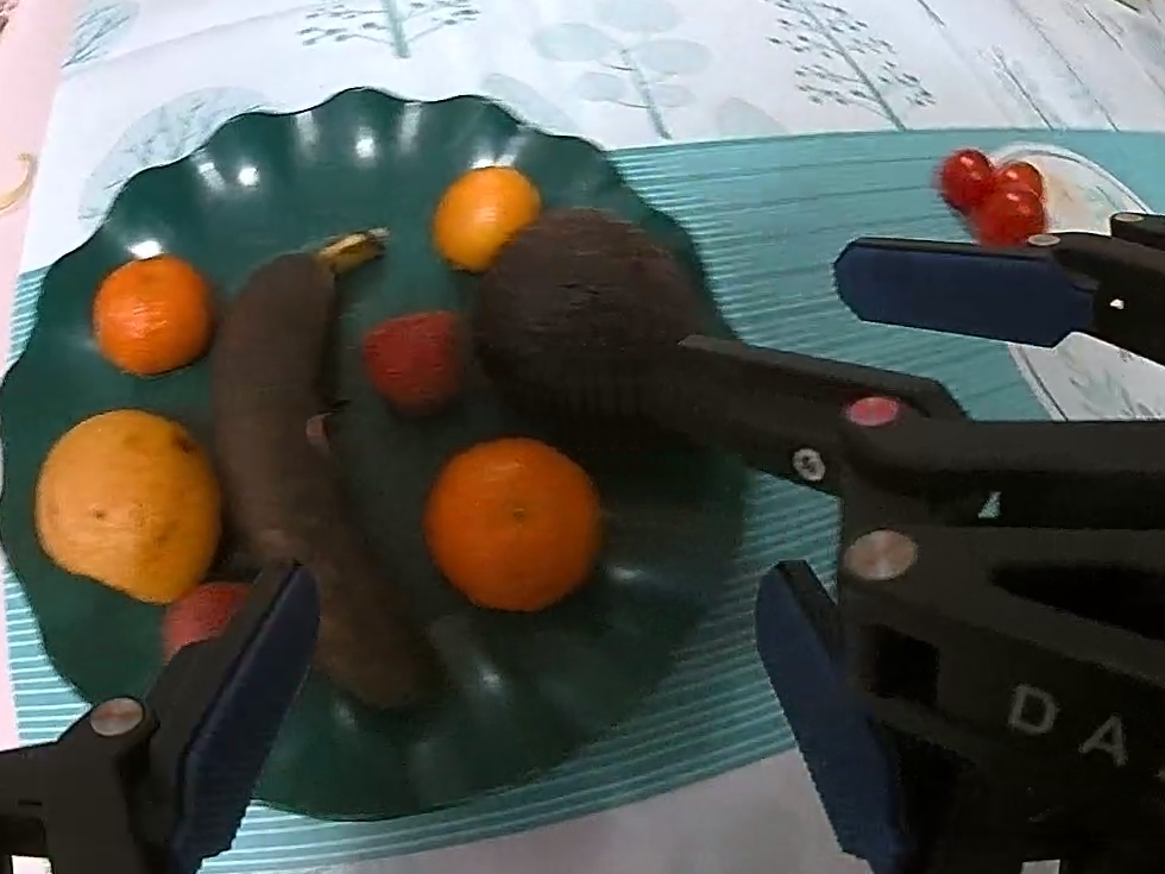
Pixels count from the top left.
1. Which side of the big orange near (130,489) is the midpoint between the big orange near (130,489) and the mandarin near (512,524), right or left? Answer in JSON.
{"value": "right"}
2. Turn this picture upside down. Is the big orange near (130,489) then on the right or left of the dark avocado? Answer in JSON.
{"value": "right"}
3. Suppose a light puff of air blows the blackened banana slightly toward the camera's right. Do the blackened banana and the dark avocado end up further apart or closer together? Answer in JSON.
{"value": "closer together"}
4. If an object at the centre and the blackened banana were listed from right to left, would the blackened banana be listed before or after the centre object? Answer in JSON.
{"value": "after"}
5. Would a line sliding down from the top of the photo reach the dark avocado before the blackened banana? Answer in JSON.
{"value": "yes"}
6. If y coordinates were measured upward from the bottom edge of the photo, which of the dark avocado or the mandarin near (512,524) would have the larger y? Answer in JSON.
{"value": "the dark avocado"}
